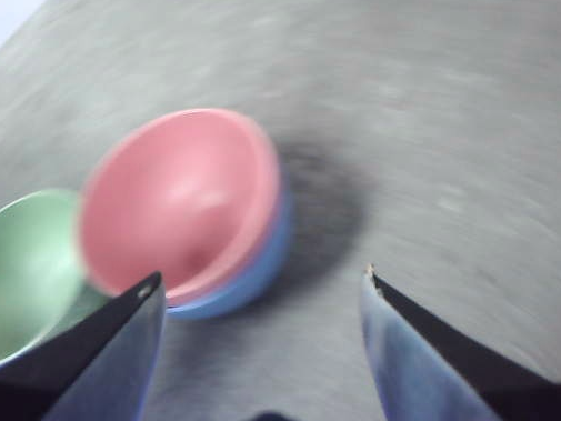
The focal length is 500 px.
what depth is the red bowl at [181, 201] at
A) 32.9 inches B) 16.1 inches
B)

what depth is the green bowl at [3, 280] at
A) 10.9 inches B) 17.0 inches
B)

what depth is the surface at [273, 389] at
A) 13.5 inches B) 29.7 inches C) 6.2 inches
A)

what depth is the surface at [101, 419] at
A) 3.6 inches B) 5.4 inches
A)

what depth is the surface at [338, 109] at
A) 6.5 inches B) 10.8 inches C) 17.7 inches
C)

